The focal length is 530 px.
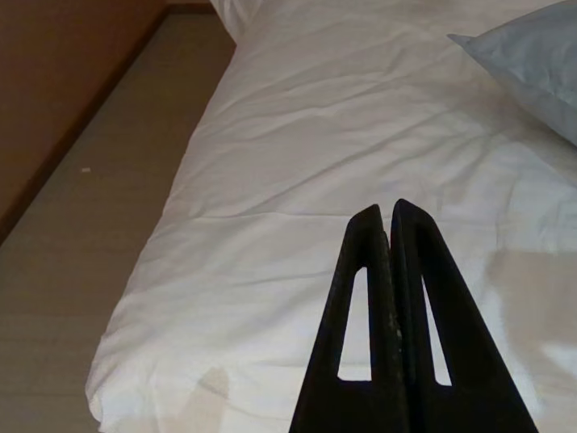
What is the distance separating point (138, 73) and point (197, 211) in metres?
1.772

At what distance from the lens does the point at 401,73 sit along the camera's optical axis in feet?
2.366

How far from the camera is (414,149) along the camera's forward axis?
578 mm

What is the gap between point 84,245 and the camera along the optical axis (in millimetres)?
1475

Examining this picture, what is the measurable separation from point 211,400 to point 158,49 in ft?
6.797

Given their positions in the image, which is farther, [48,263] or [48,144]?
[48,144]

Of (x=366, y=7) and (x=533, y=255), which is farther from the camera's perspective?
(x=366, y=7)

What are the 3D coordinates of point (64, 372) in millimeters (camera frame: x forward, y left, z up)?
(1193, 492, -346)

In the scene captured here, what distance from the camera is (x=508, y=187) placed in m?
0.515

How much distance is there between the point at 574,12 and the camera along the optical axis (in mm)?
512

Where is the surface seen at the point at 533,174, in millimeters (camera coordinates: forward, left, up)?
(529, -257, 45)

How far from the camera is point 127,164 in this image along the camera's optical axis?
5.629 ft

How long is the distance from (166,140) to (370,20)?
1.066 meters

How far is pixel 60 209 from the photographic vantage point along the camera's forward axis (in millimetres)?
1591

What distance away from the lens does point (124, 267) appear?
1.396 m

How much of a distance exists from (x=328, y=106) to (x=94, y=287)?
3.069 feet

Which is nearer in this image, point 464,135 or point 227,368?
point 227,368

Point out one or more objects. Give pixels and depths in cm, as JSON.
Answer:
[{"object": "bed", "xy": [324, 133], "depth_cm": 61.6}]
